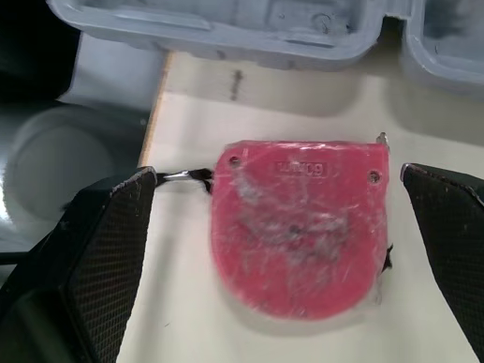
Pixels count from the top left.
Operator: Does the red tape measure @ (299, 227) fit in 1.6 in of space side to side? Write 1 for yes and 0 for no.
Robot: 0
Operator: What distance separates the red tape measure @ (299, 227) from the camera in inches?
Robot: 4.6 in
